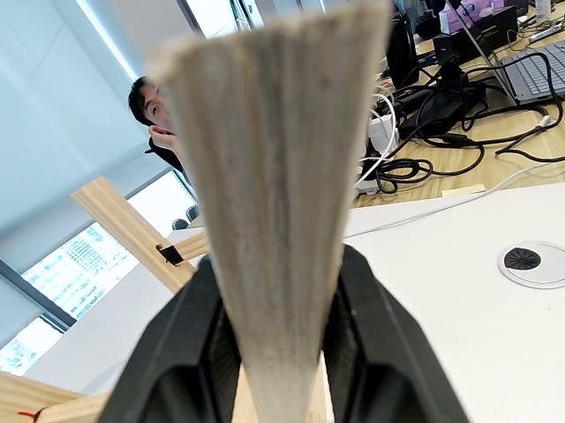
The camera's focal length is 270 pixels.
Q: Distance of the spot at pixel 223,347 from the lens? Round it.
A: approx. 6 centimetres
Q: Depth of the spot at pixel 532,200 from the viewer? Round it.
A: approx. 30 centimetres
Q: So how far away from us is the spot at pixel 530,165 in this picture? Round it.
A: approx. 36 centimetres
